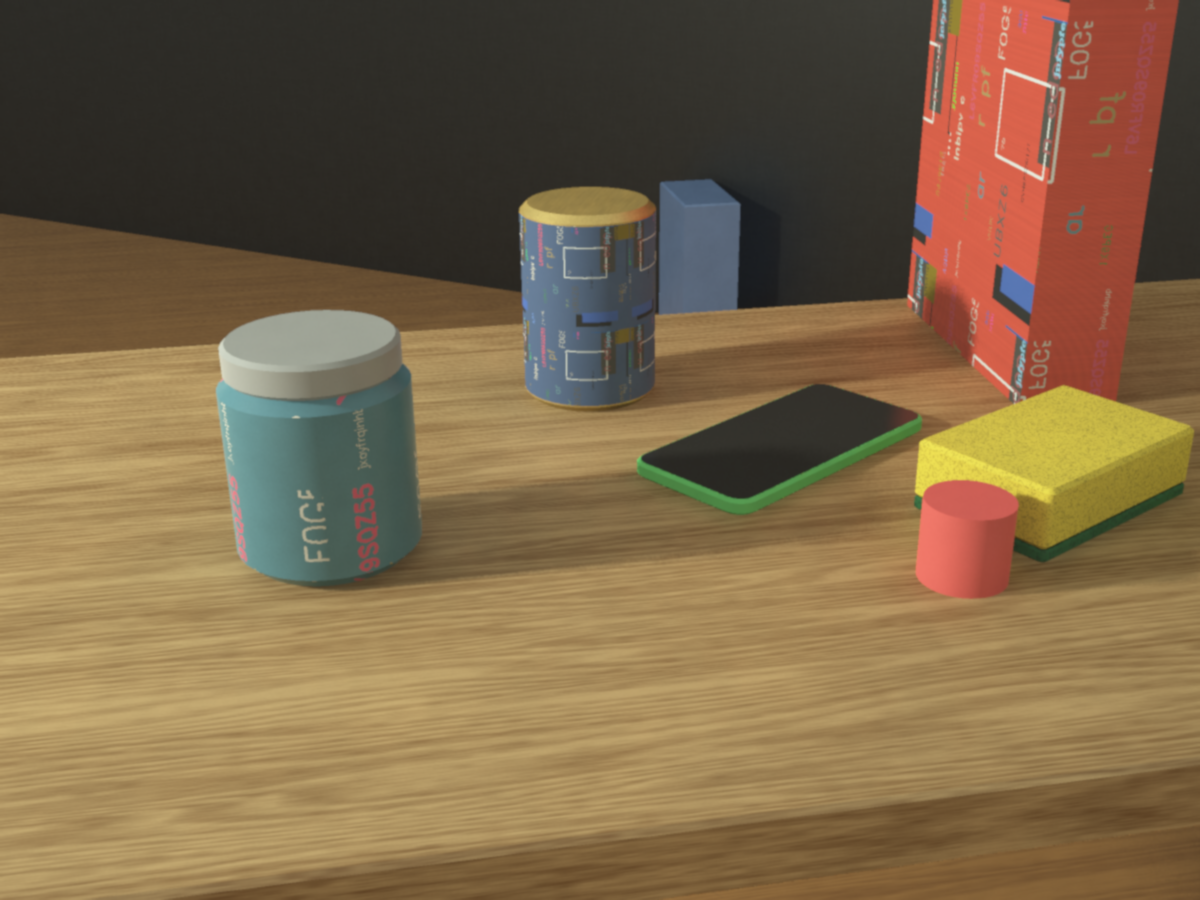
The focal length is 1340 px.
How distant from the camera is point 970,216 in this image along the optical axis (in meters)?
0.789

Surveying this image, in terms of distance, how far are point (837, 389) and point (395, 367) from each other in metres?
0.290

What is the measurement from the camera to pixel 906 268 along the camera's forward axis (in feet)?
9.932

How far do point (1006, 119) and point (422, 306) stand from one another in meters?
2.801

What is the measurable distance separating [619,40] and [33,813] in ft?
9.634

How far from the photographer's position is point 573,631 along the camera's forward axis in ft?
1.741

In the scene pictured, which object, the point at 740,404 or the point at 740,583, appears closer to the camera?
the point at 740,583

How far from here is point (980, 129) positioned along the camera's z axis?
76.7 centimetres

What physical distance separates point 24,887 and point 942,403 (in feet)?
1.723

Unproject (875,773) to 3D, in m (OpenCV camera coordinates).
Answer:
(0.092, 0.108, 0.447)

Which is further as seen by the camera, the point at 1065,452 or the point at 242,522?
the point at 1065,452

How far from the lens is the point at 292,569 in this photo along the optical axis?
557 millimetres

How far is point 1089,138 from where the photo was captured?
2.229ft

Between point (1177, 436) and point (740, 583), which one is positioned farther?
point (1177, 436)

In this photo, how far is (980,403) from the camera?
74.6 centimetres

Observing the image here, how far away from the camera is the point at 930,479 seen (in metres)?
0.615

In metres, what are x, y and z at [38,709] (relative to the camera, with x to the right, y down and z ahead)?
(-0.203, 0.094, 0.485)

